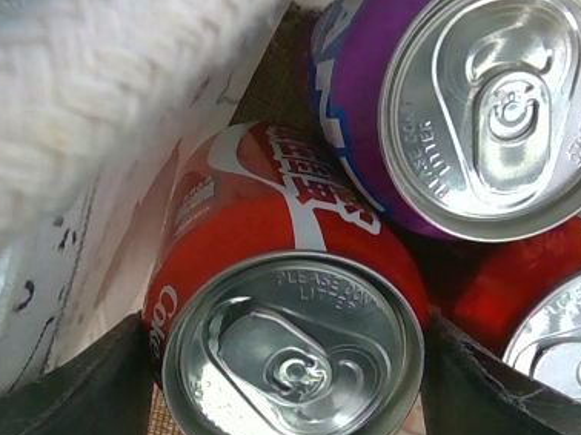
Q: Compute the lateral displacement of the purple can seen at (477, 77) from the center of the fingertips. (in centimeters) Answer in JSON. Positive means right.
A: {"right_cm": 3.6}
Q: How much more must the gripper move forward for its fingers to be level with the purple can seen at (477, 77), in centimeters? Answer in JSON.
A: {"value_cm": 1.7}
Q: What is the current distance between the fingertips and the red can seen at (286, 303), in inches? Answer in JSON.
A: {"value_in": 1.4}
